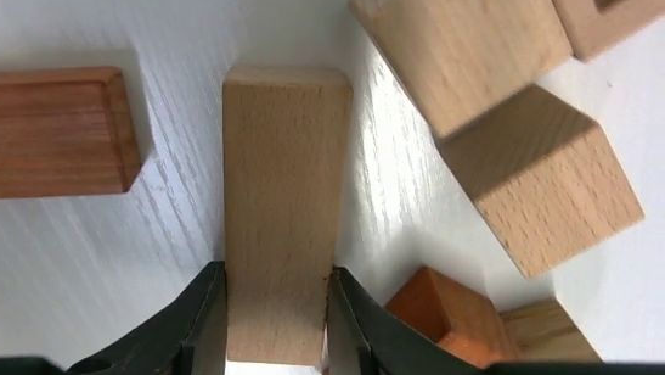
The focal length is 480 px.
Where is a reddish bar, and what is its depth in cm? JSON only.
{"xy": [3, 135], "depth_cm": 11.5}
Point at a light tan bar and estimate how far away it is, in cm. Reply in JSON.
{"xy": [286, 190], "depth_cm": 11.5}
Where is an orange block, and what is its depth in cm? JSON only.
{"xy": [434, 306], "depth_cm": 13.7}
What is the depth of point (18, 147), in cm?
11.6
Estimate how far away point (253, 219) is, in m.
0.120
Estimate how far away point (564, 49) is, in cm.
8.9
